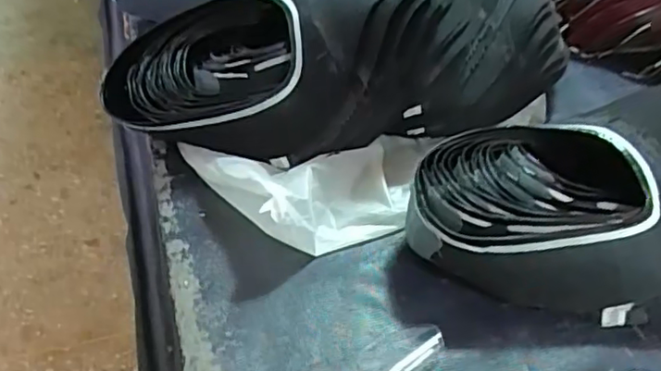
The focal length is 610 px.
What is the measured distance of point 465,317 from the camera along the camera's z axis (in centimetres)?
42.6

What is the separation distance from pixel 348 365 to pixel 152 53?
0.317m

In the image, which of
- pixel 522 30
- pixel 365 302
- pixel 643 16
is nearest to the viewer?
pixel 365 302

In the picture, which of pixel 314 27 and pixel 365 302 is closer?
pixel 365 302

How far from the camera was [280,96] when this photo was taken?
1.607 feet

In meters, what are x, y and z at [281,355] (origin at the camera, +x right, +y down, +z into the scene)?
(-0.032, 0.111, 0.392)

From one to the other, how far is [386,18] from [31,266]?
3.920 feet

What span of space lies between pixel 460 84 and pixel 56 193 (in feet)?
4.356

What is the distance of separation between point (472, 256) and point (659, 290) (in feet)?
0.421

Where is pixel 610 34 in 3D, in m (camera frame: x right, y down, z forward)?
(0.311, -0.168, 0.712)

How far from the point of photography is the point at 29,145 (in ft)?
5.448

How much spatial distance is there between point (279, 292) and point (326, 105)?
0.518 ft

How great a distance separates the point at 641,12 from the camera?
68.7 centimetres

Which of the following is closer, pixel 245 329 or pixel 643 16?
pixel 245 329

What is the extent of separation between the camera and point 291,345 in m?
0.399

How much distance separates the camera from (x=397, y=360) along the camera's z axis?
0.395 meters

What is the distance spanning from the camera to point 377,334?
41.3 cm

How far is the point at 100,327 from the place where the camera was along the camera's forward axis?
1246 millimetres

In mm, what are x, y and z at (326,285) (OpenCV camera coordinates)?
(-4, 73, 439)

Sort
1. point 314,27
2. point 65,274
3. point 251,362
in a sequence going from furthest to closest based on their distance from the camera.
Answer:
point 65,274, point 314,27, point 251,362

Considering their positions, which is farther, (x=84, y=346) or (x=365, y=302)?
(x=84, y=346)

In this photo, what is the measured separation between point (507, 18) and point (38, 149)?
1482mm

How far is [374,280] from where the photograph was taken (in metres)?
0.448
